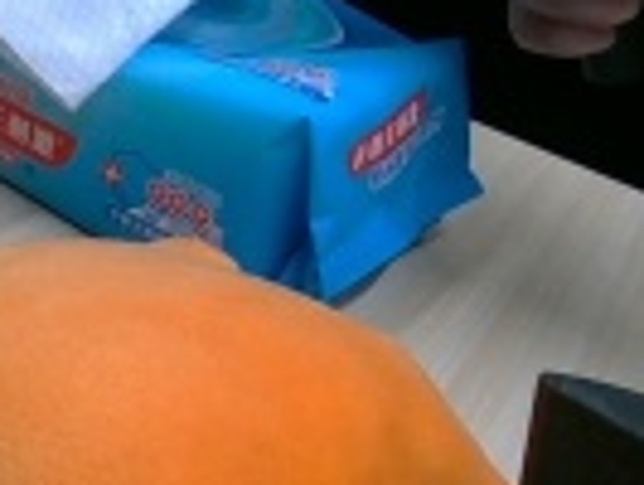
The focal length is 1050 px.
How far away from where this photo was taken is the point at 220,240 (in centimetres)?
28.8

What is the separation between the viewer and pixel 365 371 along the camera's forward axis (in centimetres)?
11.1

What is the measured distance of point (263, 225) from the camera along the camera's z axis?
0.284 m

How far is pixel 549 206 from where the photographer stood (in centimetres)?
44.6

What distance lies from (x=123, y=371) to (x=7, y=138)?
9.30 inches

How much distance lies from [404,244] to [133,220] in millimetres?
86

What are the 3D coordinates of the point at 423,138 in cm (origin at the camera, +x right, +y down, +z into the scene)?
(2.8, -3.0, 33.6)

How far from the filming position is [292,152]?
0.908 feet

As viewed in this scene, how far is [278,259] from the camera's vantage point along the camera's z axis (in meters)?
0.290

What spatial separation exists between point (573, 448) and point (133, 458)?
0.039 m

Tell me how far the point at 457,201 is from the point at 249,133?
11.1 centimetres

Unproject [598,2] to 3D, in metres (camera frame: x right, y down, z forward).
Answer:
(0.073, -0.065, 0.330)

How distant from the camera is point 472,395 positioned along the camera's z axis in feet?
1.011

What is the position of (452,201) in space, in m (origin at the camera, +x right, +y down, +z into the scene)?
(0.039, -0.012, 0.366)

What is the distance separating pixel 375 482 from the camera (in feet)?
0.326

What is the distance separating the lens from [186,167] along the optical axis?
0.936 ft
